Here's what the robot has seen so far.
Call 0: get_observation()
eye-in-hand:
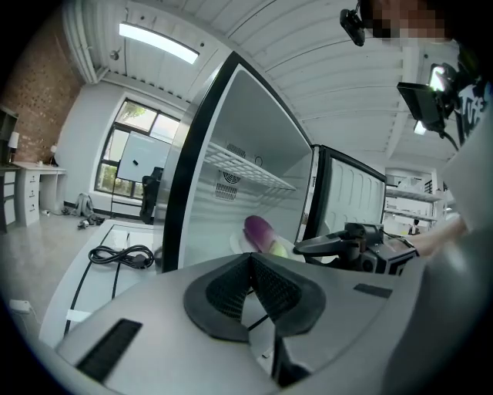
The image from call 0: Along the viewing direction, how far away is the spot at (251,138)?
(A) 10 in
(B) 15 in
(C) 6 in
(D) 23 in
B
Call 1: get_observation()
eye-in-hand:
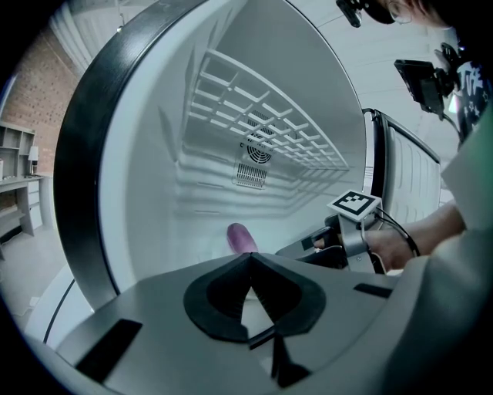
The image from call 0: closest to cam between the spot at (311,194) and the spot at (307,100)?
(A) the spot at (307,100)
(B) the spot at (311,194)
B
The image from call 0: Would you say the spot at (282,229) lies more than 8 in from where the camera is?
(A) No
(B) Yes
B
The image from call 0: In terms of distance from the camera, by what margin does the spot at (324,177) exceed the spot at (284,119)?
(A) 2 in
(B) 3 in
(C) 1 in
B
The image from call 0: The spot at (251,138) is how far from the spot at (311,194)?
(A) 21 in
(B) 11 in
B
